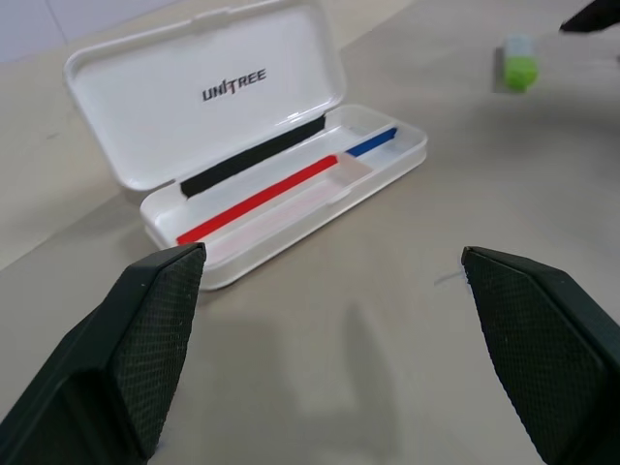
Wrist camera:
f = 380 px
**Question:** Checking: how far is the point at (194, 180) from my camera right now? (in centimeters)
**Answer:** The z-distance from the camera to the point at (194, 180) is 27.0 centimeters.

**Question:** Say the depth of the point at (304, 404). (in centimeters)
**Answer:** The point at (304, 404) appears at a camera distance of 17.0 centimeters.

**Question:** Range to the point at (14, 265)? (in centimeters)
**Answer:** The camera sees the point at (14, 265) at a depth of 25.1 centimeters.

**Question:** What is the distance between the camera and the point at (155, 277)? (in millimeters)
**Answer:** From the lens, the point at (155, 277) is about 73 millimeters away.

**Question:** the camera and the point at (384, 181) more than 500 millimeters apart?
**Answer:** No.

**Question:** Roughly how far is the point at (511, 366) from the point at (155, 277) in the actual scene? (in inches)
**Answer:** From the point at (511, 366) to the point at (155, 277) it is 3.0 inches.

